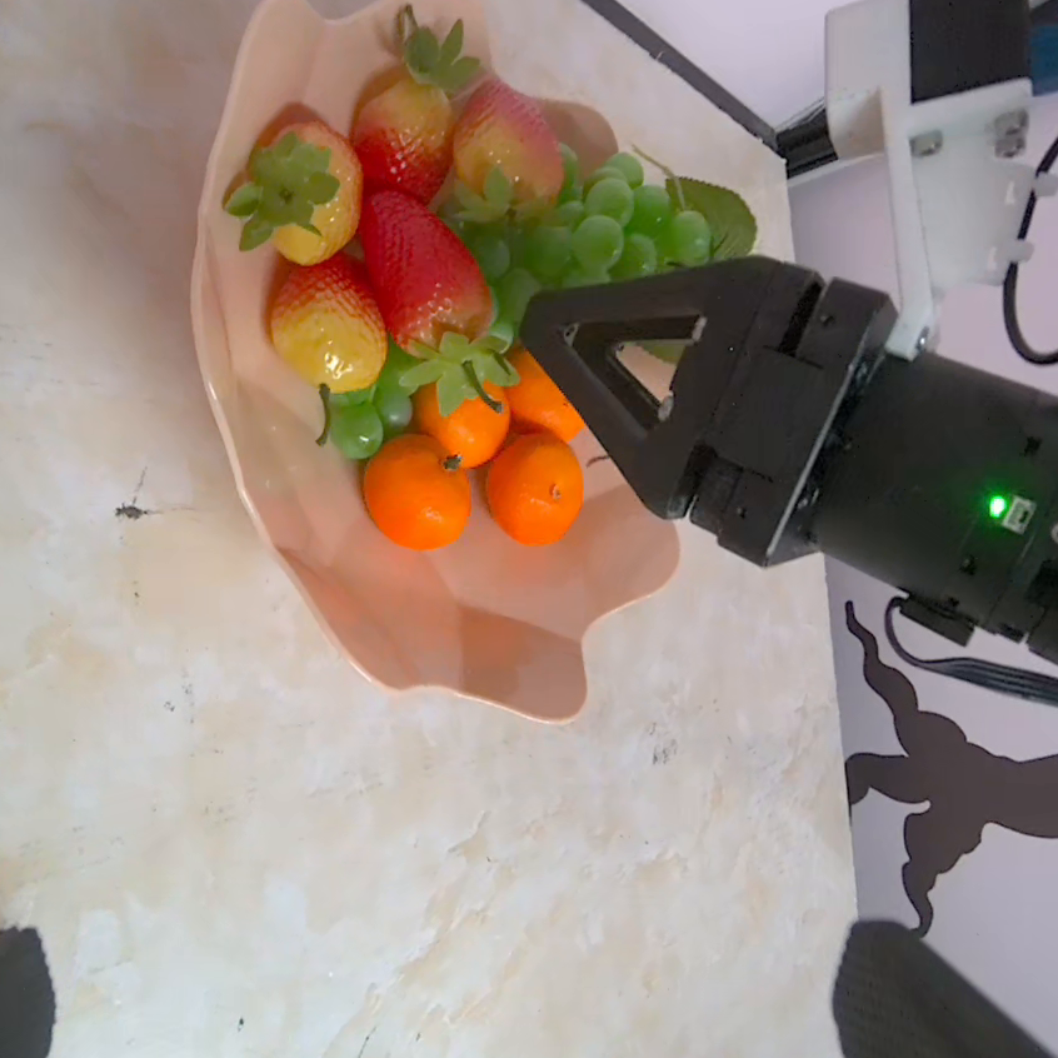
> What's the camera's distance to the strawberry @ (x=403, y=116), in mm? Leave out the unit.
292
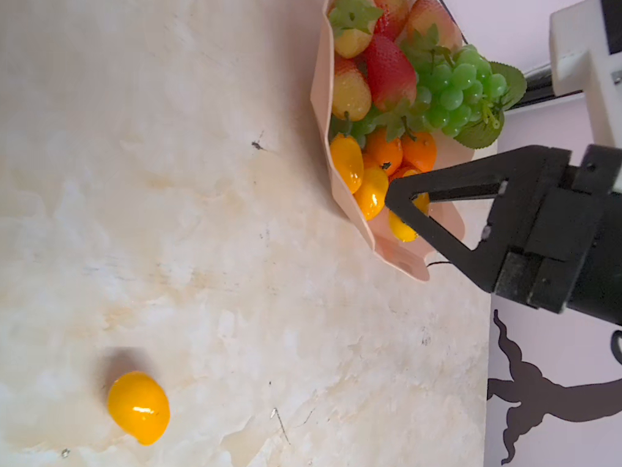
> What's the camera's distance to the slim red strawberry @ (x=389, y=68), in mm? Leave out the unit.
305
